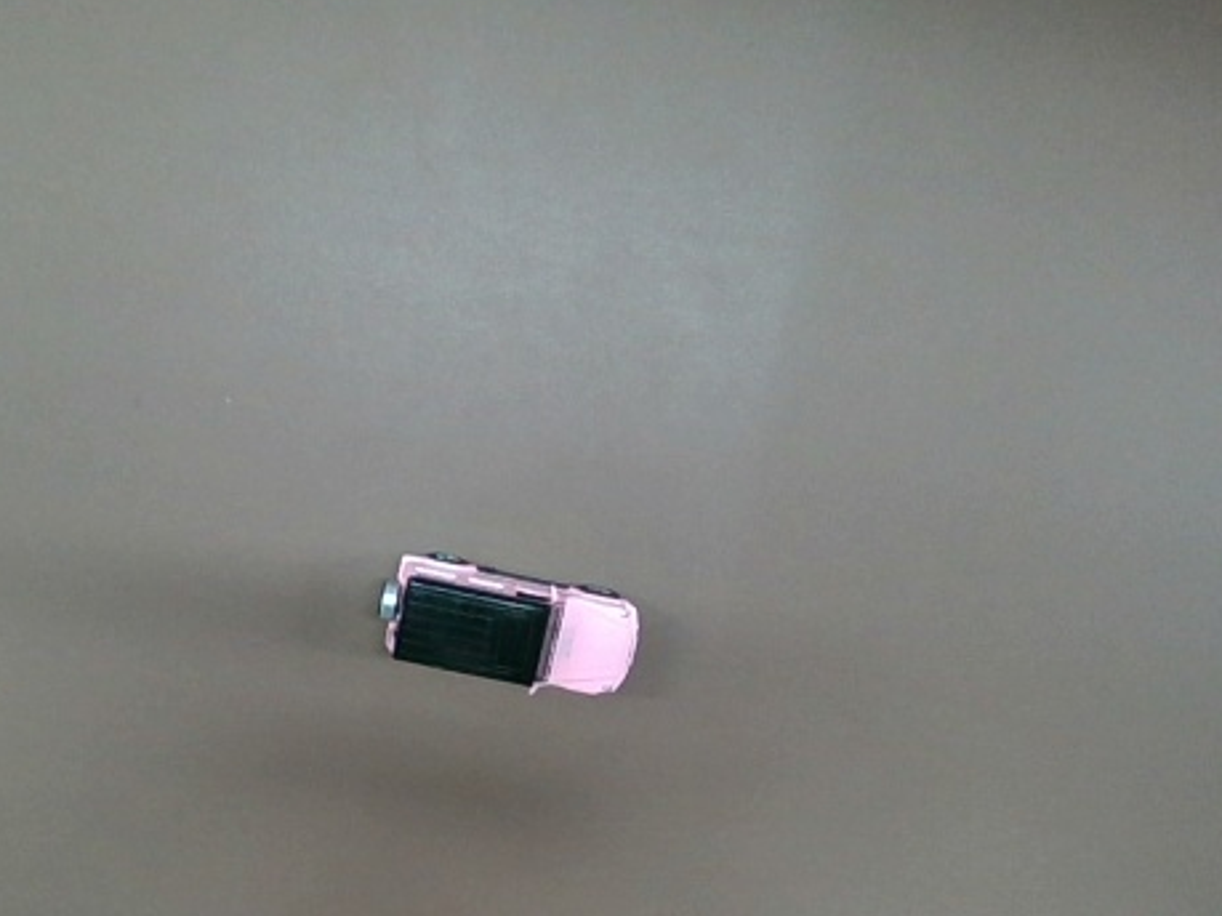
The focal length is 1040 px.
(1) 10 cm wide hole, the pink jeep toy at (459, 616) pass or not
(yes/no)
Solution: Yes.
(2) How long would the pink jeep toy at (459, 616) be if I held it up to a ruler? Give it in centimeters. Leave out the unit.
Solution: 12.8
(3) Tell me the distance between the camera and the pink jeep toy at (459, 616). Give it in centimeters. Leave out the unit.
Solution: 49.7
